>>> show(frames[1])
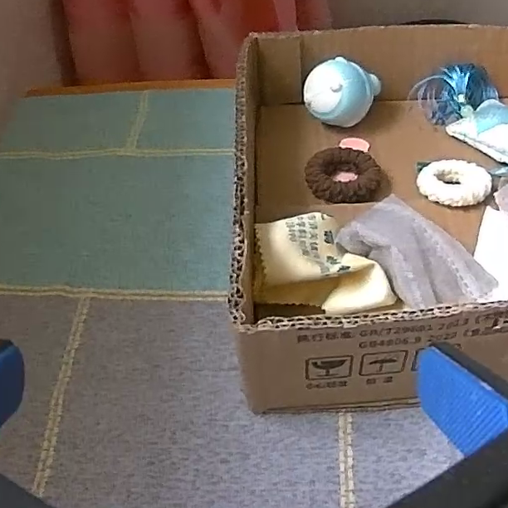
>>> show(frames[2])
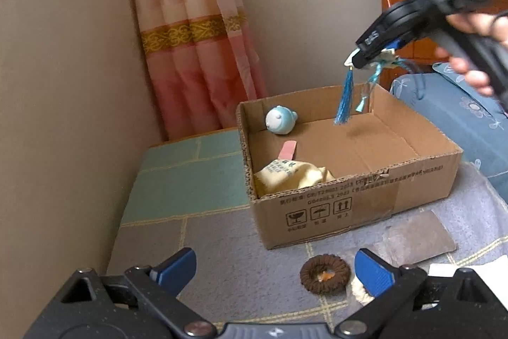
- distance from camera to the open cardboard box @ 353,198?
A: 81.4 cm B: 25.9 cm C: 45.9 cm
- B
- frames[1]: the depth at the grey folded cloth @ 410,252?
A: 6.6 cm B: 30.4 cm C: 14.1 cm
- B
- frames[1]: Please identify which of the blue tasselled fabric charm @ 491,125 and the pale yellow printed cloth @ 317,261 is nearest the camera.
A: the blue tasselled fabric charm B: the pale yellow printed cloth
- B
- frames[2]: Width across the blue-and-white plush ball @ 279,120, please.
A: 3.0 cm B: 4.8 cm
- B
